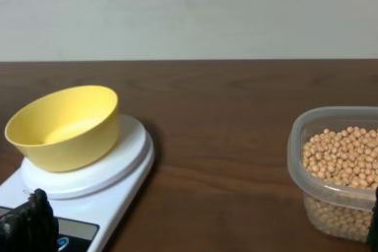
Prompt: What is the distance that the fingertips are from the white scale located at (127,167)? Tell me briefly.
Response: 24.5cm.

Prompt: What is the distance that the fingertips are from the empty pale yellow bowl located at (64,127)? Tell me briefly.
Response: 33.6cm.

